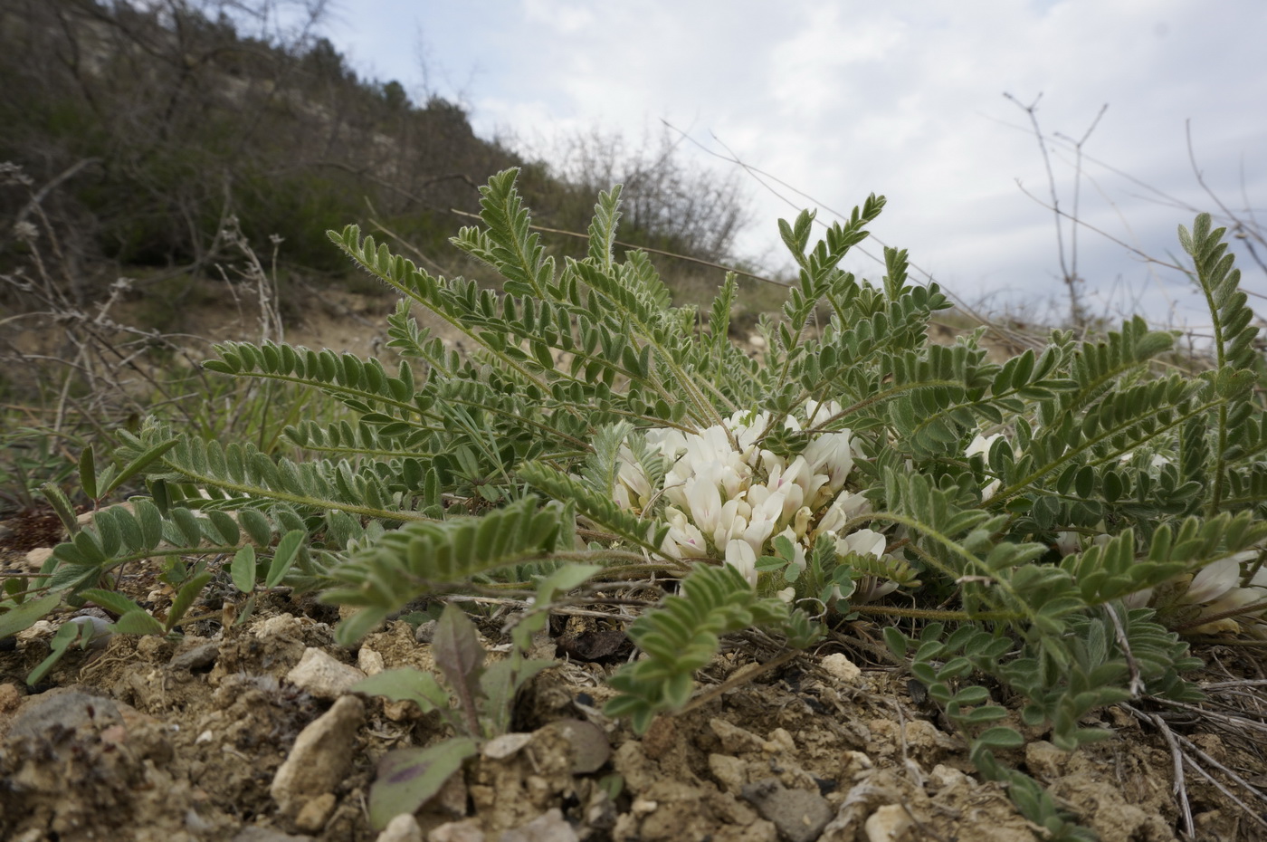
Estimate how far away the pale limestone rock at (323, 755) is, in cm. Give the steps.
Opposite edges: (357, 696), (286, 815)
Real span ≈ 2.8 cm
Apparent span = √((357 − 286)² + (815 − 696)²) = 139 px
Focal length ≈ 770 px
Depth = focal length × real span ÷ apparent span = 770 × 2.8 ÷ 139 = 15.5 cm
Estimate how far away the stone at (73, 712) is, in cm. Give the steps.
Opposite edges: (8, 732), (123, 718)
Real span ≈ 2.4 cm
Apparent span = √((123 − 8)² + (732 − 718)²) = 116 px
Depth = focal length × real span ÷ apparent span = 770 × 2.4 ÷ 116 = 15.9 cm
